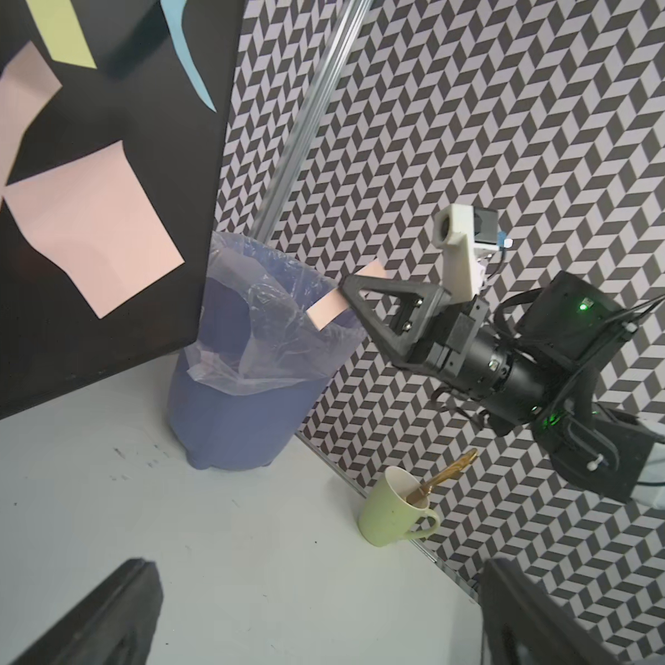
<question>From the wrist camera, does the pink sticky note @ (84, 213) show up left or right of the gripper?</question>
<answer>left</answer>
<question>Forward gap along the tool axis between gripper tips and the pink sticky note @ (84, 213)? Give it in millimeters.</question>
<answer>approx. 166 mm</answer>
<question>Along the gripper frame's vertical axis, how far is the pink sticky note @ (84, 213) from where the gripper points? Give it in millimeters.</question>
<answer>58 mm up</answer>
